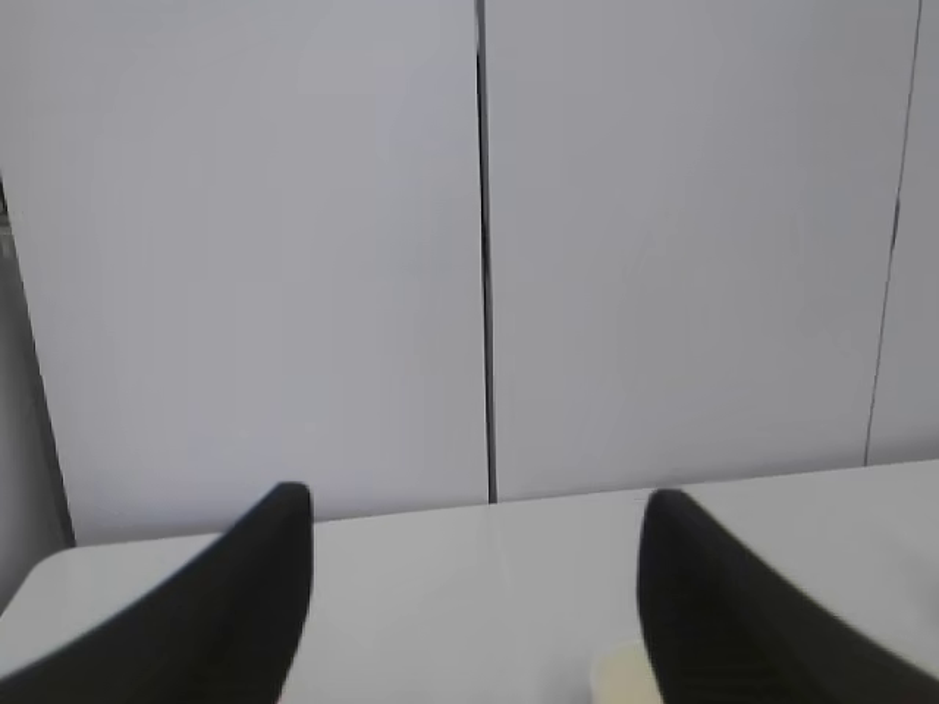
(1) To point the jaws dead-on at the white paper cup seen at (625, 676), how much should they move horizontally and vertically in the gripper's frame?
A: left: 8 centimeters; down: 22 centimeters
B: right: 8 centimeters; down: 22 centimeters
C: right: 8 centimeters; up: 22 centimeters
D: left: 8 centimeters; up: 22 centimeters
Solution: B
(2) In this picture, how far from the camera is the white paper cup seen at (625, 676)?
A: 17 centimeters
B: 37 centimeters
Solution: B
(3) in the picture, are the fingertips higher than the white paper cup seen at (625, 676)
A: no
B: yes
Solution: B
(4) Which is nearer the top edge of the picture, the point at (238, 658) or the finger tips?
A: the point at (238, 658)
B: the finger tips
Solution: B
